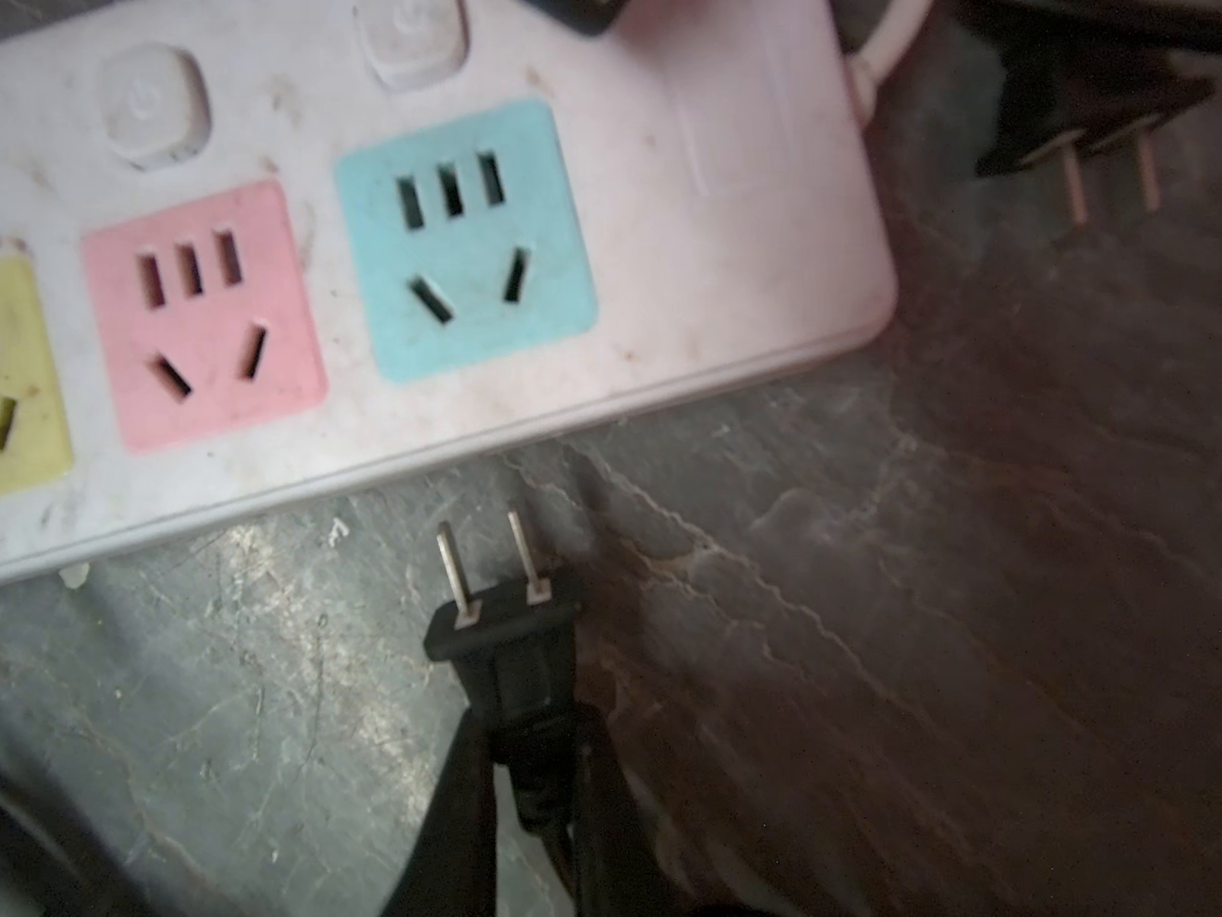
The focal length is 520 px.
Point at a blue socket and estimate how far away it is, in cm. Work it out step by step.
Position in the image: (464, 237)
Opposite edges: (356, 266), (575, 213)
Span in the image = sqrt((575 - 356)^2 + (266 - 213)^2) = 225 px
Real span: about 3.4 cm
Distance = focal length * real span / span in the image = 520 * 3.4 / 225 = 7.9 cm
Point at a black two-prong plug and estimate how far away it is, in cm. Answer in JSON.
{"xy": [502, 627], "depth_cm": 8.2}
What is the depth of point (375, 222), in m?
0.078
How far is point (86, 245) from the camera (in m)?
0.081
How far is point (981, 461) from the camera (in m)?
0.103
